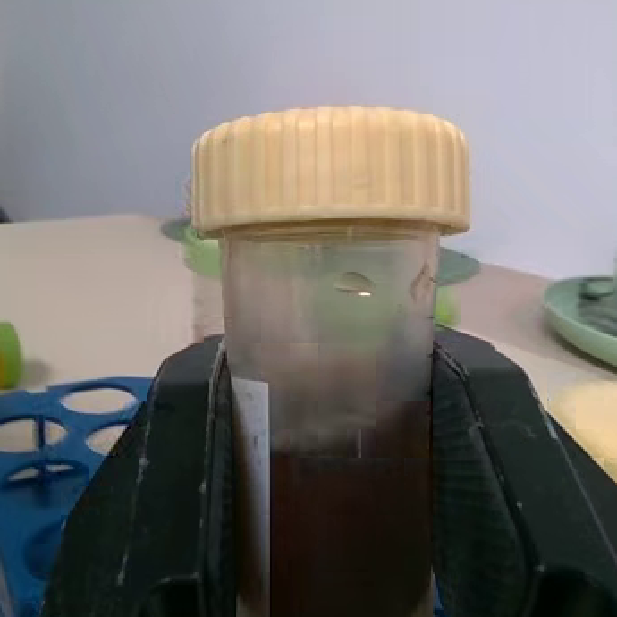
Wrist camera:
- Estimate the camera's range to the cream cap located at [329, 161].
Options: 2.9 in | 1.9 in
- 2.9 in
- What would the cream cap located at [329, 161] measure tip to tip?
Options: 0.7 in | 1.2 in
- 1.2 in
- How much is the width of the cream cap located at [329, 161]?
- 0.5 in
